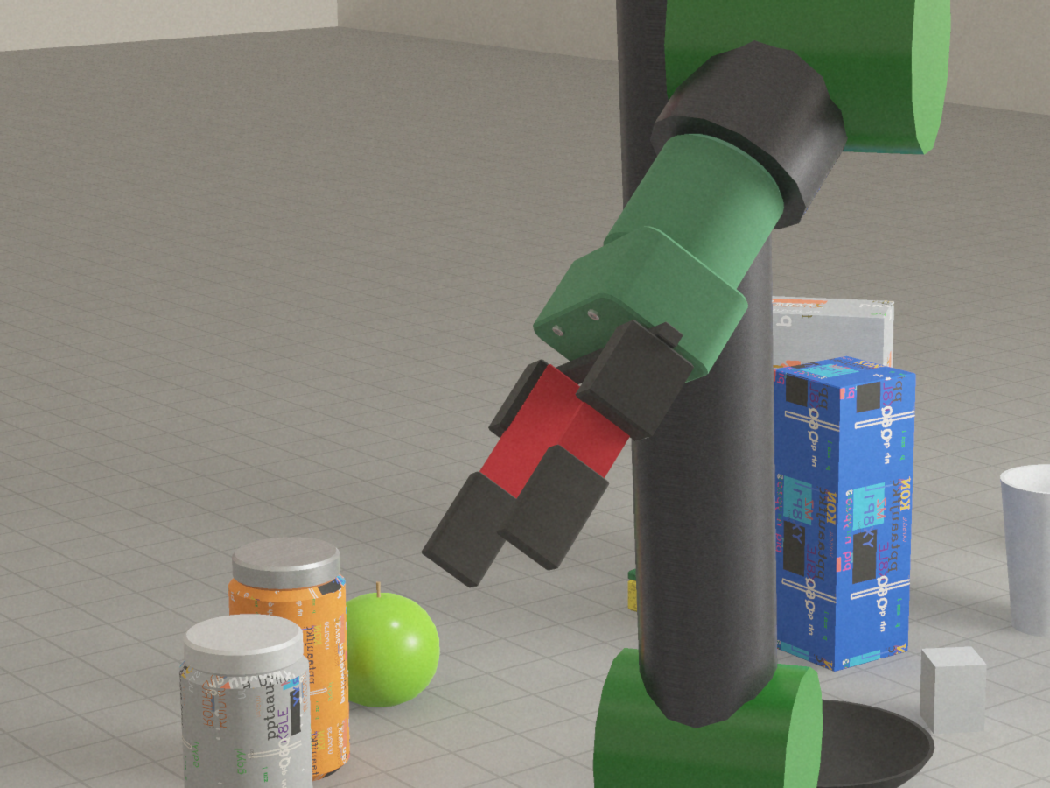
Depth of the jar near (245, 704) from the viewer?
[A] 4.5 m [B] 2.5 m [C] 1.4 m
C

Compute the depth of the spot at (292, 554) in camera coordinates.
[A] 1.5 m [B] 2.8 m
A

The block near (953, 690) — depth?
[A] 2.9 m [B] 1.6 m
B

